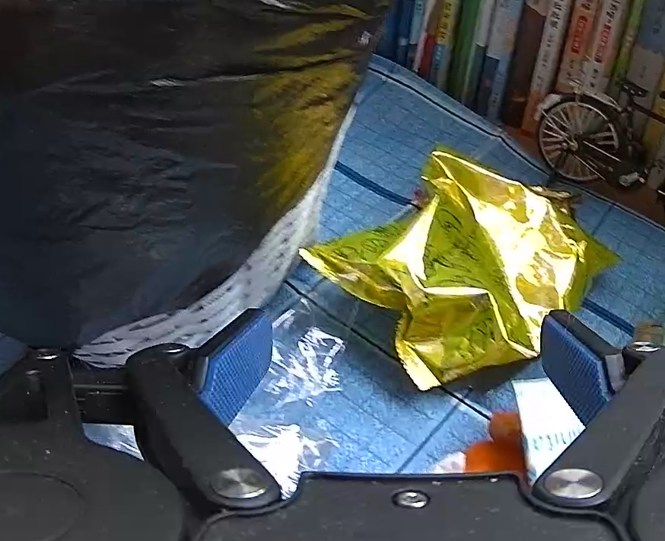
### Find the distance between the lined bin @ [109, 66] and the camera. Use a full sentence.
The range from the camera to the lined bin @ [109, 66] is 4.3 in.

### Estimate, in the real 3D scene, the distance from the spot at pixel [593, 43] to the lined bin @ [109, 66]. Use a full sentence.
Measured point to point, the spot at pixel [593, 43] and the lined bin @ [109, 66] are 15.0 in apart.

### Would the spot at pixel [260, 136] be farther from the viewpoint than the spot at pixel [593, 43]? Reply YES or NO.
NO

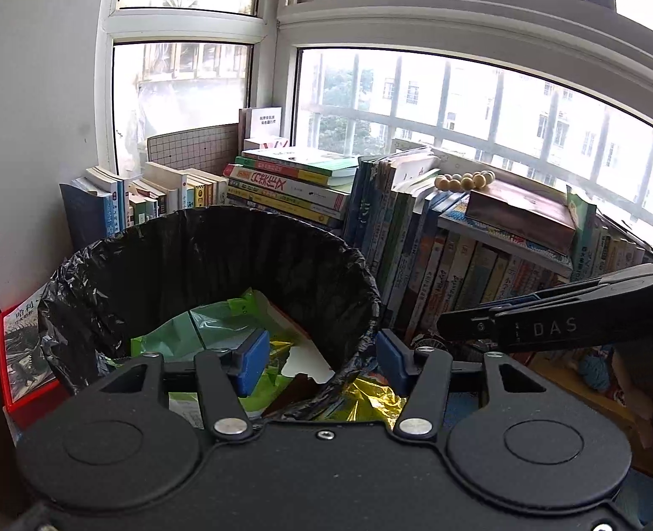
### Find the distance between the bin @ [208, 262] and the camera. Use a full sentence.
The range from the camera to the bin @ [208, 262] is 13.9 in.

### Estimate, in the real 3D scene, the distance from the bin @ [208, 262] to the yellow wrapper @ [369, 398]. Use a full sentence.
Measured point to point, the bin @ [208, 262] and the yellow wrapper @ [369, 398] are 10.5 in apart.

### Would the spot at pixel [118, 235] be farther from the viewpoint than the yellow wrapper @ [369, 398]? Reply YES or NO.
NO

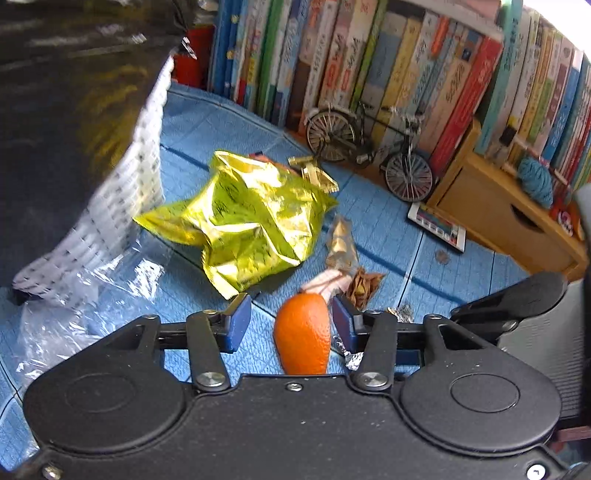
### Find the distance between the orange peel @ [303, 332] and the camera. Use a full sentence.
The range from the camera to the orange peel @ [303, 332] is 7.3 in.

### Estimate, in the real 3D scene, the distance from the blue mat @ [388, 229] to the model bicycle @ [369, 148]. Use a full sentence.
Measured point to point, the blue mat @ [388, 229] and the model bicycle @ [369, 148] are 4.1 in apart.

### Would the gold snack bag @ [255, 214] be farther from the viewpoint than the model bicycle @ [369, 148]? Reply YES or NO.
NO

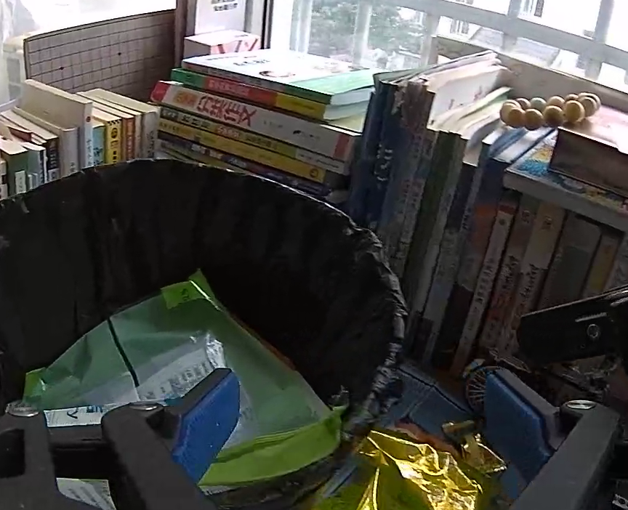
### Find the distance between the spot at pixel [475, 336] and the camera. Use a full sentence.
The range from the camera to the spot at pixel [475, 336] is 20.9 in.

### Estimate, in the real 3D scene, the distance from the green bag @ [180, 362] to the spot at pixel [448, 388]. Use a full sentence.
Measured point to point, the green bag @ [180, 362] and the spot at pixel [448, 388] are 11.6 in apart.

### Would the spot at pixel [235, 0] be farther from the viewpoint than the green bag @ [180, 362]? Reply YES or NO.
YES

